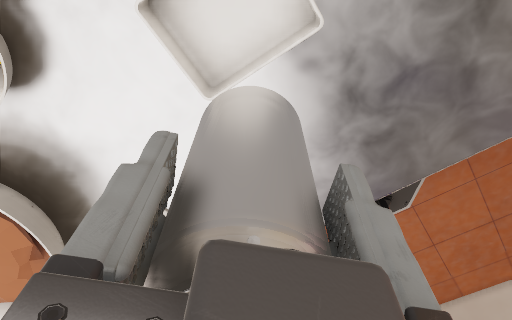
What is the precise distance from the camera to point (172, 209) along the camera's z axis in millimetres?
134

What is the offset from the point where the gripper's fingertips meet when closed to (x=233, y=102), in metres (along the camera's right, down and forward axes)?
(-0.012, -0.039, 0.040)

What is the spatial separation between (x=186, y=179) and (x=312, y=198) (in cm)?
5.3

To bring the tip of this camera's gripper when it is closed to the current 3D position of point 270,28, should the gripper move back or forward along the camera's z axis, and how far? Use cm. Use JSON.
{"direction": "forward", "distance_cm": 24.7}

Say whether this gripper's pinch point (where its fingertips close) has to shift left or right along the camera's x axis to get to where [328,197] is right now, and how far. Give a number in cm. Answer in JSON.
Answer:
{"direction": "right", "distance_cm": 3.4}

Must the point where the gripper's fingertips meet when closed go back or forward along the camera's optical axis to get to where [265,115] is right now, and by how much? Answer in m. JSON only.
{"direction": "forward", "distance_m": 0.024}

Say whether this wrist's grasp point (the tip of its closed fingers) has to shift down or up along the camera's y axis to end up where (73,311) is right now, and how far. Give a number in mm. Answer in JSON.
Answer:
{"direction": "down", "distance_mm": 21}

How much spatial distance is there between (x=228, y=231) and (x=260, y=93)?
0.12 meters

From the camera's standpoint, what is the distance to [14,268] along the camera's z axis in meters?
0.52

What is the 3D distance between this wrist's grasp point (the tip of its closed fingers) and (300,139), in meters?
0.04

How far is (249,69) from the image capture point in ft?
1.32

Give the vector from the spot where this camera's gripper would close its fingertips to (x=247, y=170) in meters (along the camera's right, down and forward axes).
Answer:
(-0.003, -0.002, -0.024)

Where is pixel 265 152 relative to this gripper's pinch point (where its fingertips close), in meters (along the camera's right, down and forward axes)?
(0.005, -0.010, -0.010)

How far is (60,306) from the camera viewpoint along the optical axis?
63mm

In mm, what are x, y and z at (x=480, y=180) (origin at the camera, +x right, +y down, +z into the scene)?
(1026, 94, 1585)

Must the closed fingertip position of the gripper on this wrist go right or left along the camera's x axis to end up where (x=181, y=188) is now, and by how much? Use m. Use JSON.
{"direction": "left", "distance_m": 0.030}

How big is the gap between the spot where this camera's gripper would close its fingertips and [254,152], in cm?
1.5

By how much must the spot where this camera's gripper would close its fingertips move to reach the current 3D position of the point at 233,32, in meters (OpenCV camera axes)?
(-0.026, -0.156, 0.250)

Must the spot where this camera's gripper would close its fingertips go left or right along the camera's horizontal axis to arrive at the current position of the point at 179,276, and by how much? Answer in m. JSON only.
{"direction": "left", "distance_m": 0.022}
